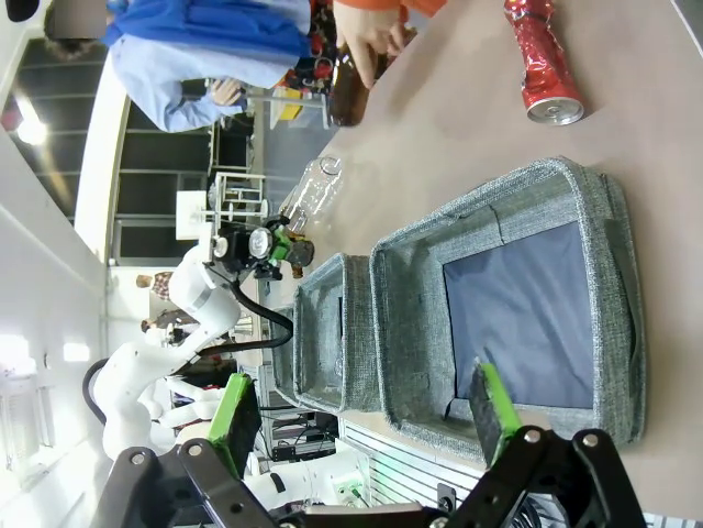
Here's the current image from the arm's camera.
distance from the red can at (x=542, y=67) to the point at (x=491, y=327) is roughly 25.8 centimetres
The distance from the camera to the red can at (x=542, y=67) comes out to 27.6 centimetres.
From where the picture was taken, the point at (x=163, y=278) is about 474.3 centimetres away.
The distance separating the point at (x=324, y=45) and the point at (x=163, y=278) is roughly 441.2 centimetres.
